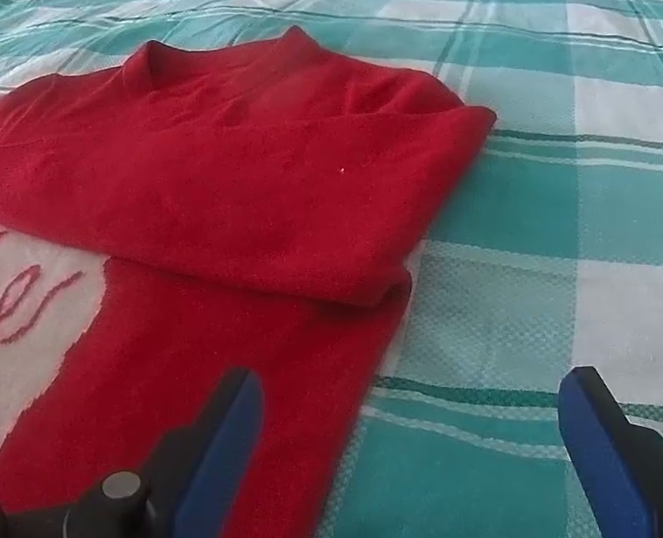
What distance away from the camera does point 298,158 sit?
29.3 centimetres

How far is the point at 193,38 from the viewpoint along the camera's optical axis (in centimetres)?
45.1

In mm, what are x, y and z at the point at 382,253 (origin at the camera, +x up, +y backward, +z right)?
(7, -233, 22)

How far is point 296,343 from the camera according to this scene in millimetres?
213

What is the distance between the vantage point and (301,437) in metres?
0.186

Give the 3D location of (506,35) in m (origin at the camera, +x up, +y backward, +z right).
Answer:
(0.198, -0.406, 0.144)

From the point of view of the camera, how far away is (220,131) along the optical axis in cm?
32.6

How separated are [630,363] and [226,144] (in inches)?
9.63

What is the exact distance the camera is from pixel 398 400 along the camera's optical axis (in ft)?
0.649

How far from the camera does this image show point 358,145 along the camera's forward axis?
29.4 centimetres

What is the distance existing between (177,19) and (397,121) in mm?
330

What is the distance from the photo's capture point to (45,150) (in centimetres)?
34.3

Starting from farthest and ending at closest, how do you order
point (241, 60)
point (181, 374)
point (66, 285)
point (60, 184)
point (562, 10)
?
point (562, 10)
point (241, 60)
point (60, 184)
point (66, 285)
point (181, 374)

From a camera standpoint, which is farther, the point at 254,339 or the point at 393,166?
the point at 393,166

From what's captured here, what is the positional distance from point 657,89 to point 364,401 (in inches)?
11.97

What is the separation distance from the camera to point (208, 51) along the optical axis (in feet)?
1.349

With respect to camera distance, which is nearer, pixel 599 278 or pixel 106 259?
pixel 599 278

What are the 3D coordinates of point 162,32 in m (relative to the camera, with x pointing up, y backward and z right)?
(0.229, -0.481, -0.175)

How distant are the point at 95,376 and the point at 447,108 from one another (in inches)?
9.67

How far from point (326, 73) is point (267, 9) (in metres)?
0.201

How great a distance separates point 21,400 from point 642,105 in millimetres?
393

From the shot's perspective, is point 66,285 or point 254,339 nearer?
point 254,339

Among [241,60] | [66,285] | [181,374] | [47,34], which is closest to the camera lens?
[181,374]
